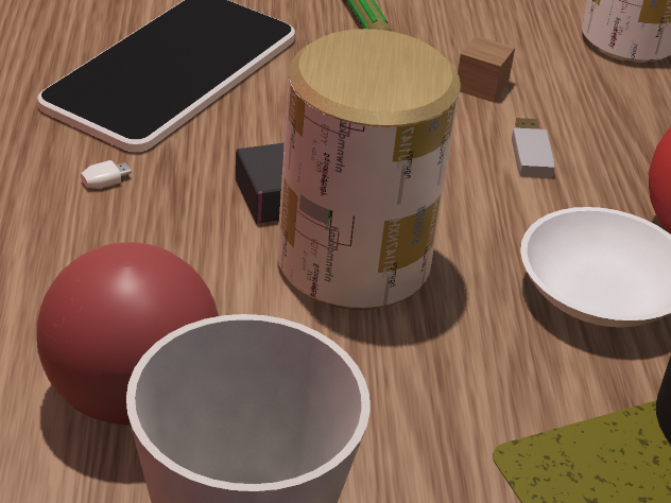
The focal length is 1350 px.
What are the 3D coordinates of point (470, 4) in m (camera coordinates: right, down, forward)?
(0.085, -0.156, 0.853)

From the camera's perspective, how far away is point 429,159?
576 mm

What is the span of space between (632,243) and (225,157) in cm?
21.3

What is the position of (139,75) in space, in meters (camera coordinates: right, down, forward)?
(-0.109, -0.098, 0.746)

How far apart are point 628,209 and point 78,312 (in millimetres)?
315

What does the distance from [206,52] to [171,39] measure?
0.079ft

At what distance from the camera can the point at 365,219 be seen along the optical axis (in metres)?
0.584

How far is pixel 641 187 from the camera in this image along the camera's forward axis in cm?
71.6

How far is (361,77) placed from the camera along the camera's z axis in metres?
0.572

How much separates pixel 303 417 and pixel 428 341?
11.8cm

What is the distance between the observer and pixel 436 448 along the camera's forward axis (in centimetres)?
56.1

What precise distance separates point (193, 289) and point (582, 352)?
7.47 inches

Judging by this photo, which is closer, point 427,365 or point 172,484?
point 172,484

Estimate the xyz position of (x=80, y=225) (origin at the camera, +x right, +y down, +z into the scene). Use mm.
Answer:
(-125, -13, 654)

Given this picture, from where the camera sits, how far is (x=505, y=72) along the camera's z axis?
2.525 feet

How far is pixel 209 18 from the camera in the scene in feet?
2.622

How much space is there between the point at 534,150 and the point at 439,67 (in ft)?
0.502

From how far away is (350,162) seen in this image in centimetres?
56.6

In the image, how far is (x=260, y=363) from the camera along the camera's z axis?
19.88 inches
